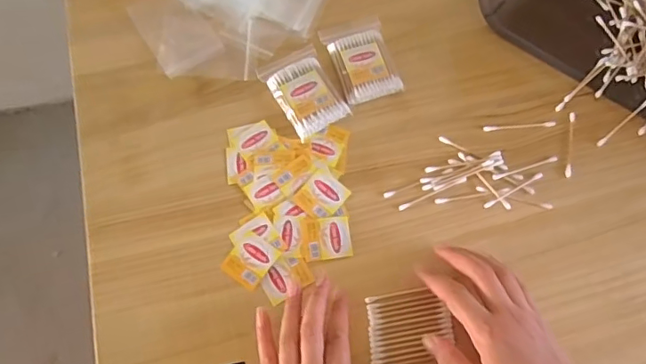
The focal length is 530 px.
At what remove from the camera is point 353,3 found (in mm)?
588

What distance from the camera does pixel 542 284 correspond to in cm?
46.9

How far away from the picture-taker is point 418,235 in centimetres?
48.3

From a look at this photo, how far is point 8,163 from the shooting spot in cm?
111.8

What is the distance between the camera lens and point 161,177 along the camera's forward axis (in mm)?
523

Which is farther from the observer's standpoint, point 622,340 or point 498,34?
point 498,34

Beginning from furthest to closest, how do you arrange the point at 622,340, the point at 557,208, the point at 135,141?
the point at 135,141, the point at 557,208, the point at 622,340

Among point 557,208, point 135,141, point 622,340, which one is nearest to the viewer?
point 622,340

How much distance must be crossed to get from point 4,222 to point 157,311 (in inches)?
30.51

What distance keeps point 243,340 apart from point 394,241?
158mm

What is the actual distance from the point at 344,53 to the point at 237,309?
0.896 feet

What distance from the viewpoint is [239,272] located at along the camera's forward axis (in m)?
0.484

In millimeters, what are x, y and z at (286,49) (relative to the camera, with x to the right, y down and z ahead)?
(-38, -138, 562)

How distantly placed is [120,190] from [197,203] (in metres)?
0.072

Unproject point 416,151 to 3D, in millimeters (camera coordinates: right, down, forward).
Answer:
(93, -30, 520)

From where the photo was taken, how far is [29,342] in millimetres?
1034

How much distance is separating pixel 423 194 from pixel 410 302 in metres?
0.102

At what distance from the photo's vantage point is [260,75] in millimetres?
555

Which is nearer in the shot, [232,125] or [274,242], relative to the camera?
[274,242]

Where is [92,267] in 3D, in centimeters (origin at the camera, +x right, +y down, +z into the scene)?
(-20.5, 7.7, 49.4)

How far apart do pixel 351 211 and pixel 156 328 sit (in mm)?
200

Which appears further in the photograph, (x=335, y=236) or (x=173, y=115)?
(x=173, y=115)

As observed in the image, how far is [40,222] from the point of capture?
1113 millimetres
